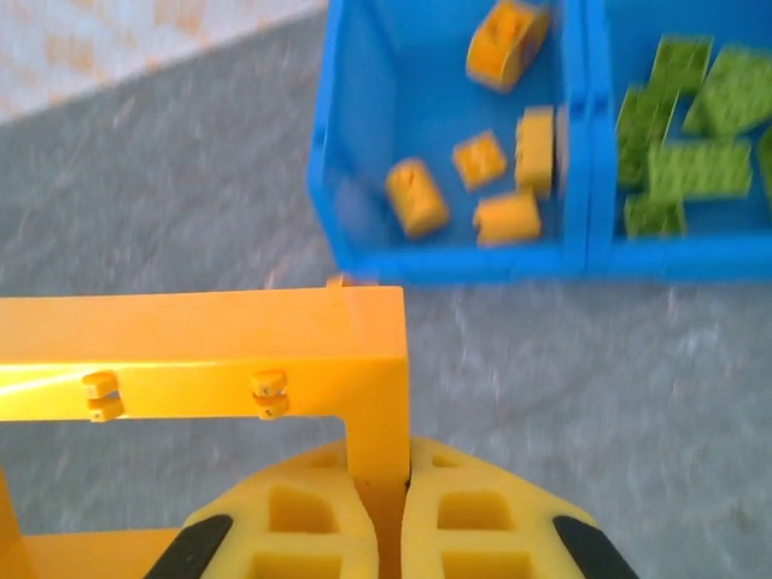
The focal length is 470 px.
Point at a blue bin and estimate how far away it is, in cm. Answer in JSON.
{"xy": [398, 99], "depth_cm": 39.6}
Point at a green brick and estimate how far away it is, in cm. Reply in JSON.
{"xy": [692, 169], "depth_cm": 29.0}
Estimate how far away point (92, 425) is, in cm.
40.9
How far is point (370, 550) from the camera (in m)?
0.056
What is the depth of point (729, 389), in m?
0.277
